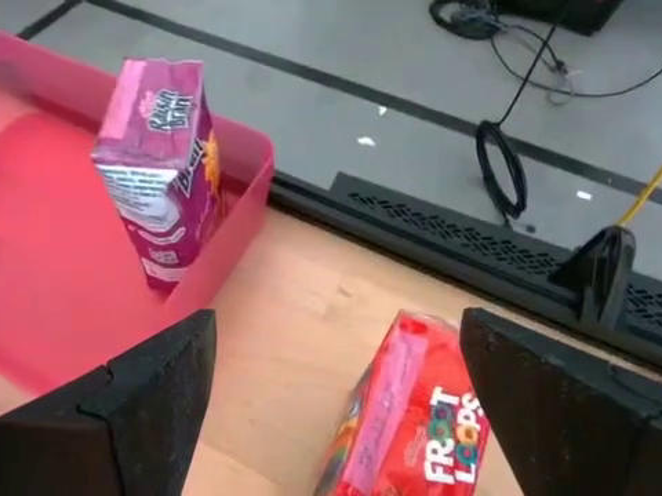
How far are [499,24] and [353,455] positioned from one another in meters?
2.17

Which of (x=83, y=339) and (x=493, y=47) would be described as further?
(x=493, y=47)

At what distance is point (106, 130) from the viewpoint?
18.5 cm

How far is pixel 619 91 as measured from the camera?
1.76 meters

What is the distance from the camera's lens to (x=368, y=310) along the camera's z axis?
0.29 metres

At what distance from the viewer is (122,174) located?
0.602 feet

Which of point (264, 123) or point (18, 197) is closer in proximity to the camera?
point (18, 197)

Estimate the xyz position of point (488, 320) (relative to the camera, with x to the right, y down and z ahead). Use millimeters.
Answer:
(34, 16, 99)

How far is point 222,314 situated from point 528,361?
22.4cm

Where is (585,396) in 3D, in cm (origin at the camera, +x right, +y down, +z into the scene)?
(3.8, 2.2, 7.0)

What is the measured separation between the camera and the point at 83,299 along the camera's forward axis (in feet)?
0.91

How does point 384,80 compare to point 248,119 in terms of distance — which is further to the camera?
point 384,80

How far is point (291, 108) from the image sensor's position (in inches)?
63.02

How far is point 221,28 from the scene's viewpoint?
5.977 feet

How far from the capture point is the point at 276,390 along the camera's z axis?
258 mm

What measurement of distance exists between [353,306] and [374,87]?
1.54 m

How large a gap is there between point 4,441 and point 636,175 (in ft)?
6.02

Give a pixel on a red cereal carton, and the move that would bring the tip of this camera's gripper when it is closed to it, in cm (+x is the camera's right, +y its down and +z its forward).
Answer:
(403, 427), offset (2.1, 3.7, 3.2)
